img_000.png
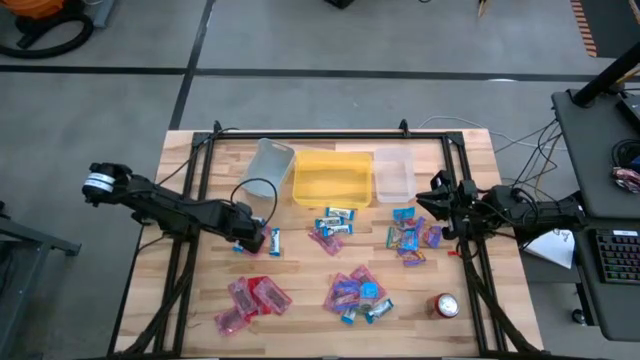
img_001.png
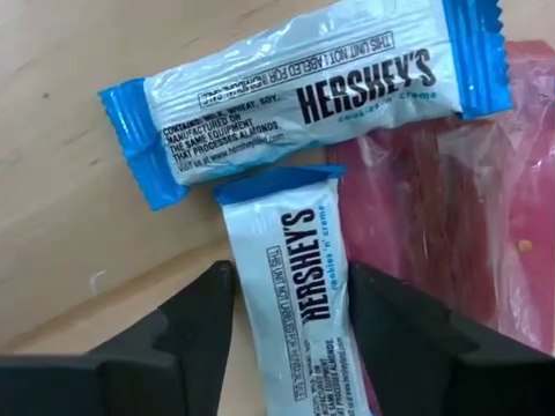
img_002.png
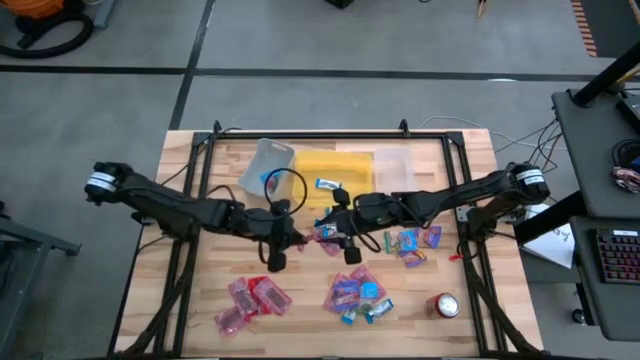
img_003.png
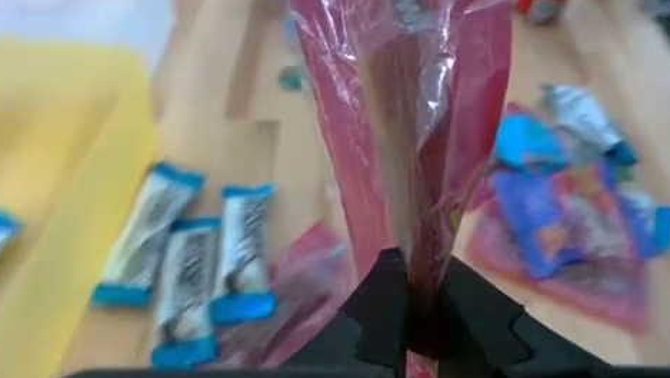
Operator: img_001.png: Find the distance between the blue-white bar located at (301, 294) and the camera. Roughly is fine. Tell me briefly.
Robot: Around 4 in.
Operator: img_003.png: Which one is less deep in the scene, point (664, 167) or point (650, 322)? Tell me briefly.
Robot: Point (650, 322), by the look of it.
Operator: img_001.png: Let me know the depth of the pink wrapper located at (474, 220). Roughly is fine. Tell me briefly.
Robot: About 4 in from the camera.
